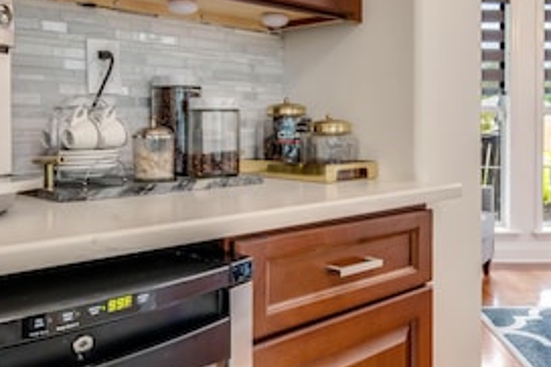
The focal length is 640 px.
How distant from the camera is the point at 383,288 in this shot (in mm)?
1271

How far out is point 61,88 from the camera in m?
1.41

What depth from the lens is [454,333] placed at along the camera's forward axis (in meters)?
1.65

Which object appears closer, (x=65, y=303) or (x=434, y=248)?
(x=65, y=303)

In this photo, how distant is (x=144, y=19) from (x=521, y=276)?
372 centimetres

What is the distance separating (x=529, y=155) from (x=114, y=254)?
4.54 m

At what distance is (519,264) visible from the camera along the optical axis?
4.78 metres

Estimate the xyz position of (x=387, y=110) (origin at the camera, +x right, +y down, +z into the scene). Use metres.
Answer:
(0.28, -0.18, 1.56)

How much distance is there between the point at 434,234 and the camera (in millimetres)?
1542

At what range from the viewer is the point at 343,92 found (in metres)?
1.67

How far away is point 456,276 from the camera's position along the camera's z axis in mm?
1644

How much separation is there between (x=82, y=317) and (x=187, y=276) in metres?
0.16

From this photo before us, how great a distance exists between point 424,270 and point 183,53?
80cm

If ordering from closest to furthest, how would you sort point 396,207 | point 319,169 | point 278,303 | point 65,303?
point 65,303, point 278,303, point 396,207, point 319,169

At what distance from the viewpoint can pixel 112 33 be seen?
148 cm

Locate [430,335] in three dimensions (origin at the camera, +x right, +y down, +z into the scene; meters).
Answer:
(0.34, 0.33, 1.39)

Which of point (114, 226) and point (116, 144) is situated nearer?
point (114, 226)

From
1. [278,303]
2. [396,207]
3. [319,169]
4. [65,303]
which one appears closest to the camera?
[65,303]

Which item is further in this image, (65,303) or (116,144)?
(116,144)

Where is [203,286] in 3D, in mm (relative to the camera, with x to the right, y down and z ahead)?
(-96, 140, 898)

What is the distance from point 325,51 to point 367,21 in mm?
167

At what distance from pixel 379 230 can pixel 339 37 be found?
644 mm

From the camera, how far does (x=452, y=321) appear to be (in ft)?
5.39
